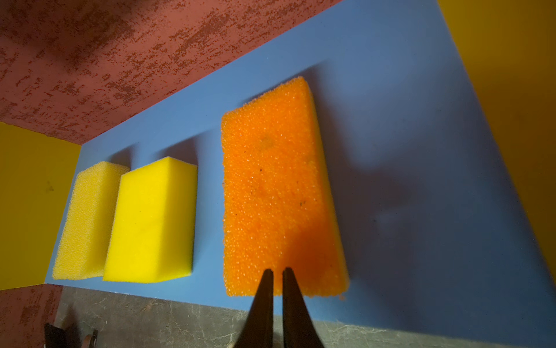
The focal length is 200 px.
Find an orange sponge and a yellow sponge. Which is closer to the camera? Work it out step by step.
Orange sponge: pixel (281, 225), depth ≈ 10.6 cm
Yellow sponge: pixel (151, 241), depth ≈ 14.0 cm
Compare the depths: 10.6 < 14.0
Closer: orange sponge
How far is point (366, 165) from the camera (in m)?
0.11
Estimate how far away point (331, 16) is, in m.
0.15
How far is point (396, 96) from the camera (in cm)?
11.4
